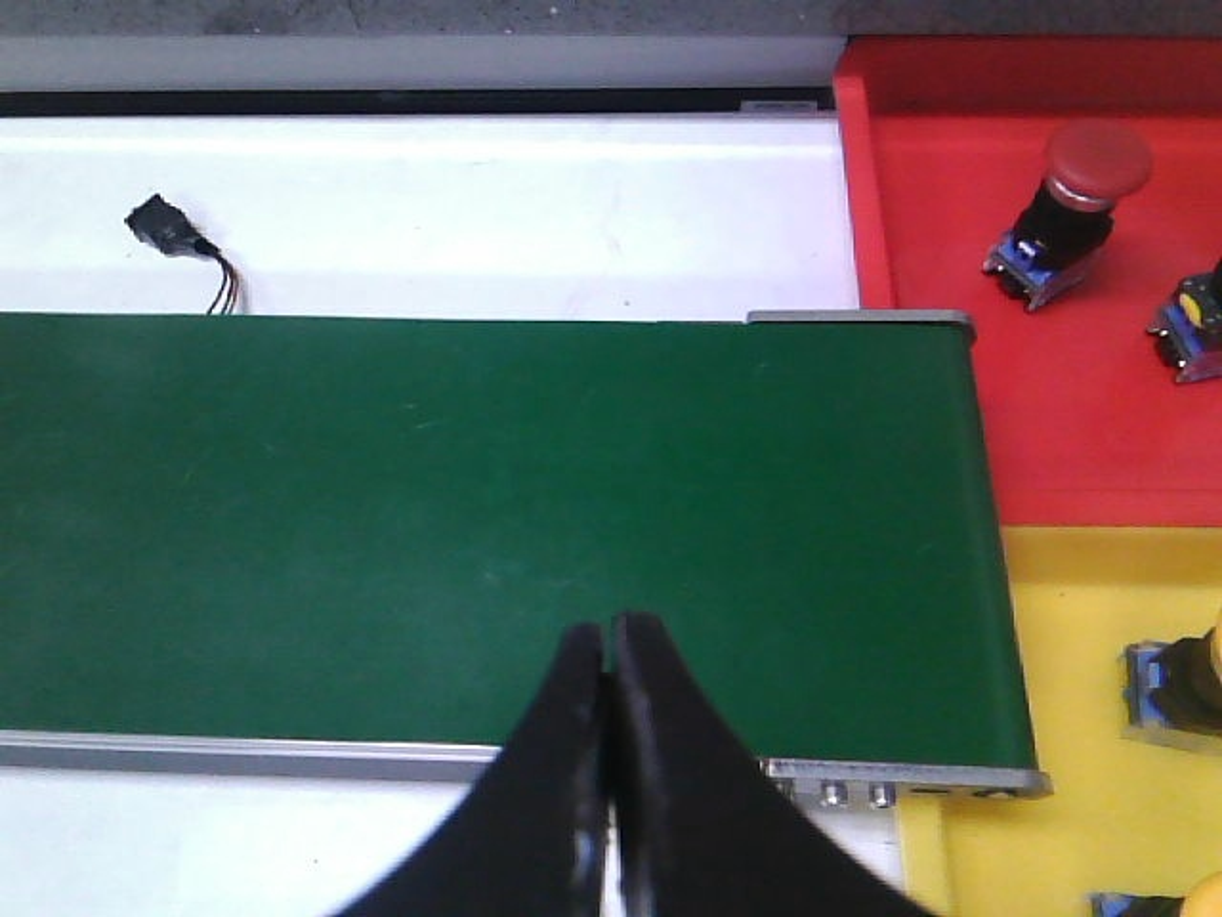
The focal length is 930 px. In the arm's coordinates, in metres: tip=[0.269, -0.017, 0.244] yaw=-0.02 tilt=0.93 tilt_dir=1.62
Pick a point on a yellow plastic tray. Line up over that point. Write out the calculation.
Yellow plastic tray: at (1131, 822)
Going straight down, the gripper lands at: (678, 872)
Gap right in the picture ≈ 0.145 m
Gap up in the picture ≈ 0.018 m
Picture right, in the arm's axes = (cos(yaw), sin(yaw)) = (cos(-0.02), sin(-0.02)) = (1.000, -0.020)
Picture up, in the arm's axes = (-sin(yaw), cos(yaw)) = (0.020, 1.000)
Move = gap right × picture right + gap up × picture up = 0.145 × (1.000, -0.020) + 0.018 × (0.020, 1.000) = (0.145, 0.015) m
Target = tip + move = (0.269, -0.017) + (0.145, 0.015) = (0.414, -0.002) m
Distance to move = √(0.145² + 0.015²) = 0.146 m
Lined up already (within 0.02 m)? 0.146 ≥ 0.02, so no
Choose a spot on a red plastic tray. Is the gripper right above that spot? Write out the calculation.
Red plastic tray: at (948, 119)
Going straight down, the gripper lands at: (678, 872)
Gap right in the picture ≈ 0.148 m
Gap up in the picture ≈ 0.333 m
Picture right, in the arm's axes = (cos(yaw), sin(yaw)) = (cos(-0.02), sin(-0.02)) = (1.000, -0.020)
Picture up, in the arm's axes = (-sin(yaw), cos(yaw)) = (0.020, 1.000)
Move = gap right × picture right + gap up × picture up = 0.148 × (1.000, -0.020) + 0.333 × (0.020, 1.000) = (0.155, 0.330) m
Target = tip + move = (0.269, -0.017) + (0.155, 0.330) = (0.424, 0.313) m
Distance to move = √(0.155² + 0.330²) = 0.365 m
Lined up (within 0.02 m)? 0.365 ≥ 0.02, so no
